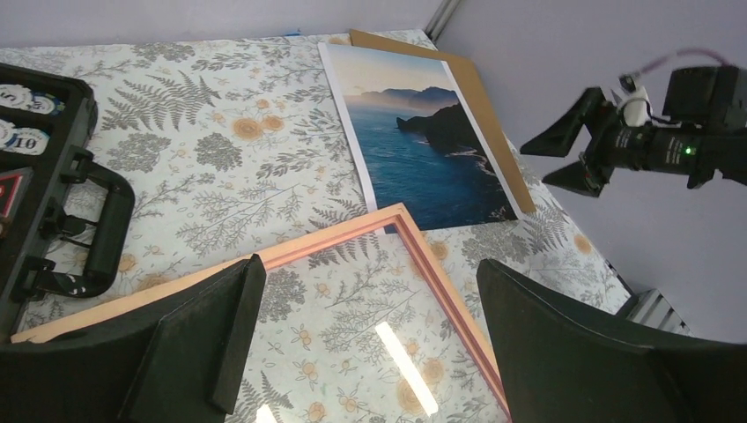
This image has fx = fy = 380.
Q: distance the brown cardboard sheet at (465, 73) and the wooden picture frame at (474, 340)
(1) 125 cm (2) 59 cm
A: 2
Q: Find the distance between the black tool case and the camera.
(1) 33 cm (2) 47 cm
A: 1
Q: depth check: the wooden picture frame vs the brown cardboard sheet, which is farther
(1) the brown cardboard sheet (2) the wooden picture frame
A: 1
